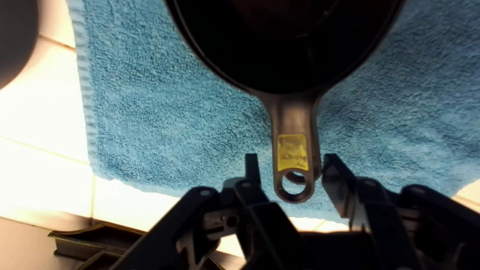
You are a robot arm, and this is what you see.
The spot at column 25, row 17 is 1.6cm above the work surface.
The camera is 15.3cm above the work surface.
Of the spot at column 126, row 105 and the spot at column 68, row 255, the spot at column 126, row 105 is lower.
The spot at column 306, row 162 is 4.6cm above the work surface.
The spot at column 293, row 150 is 4.3cm above the work surface.
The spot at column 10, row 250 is 3.3cm above the work surface.
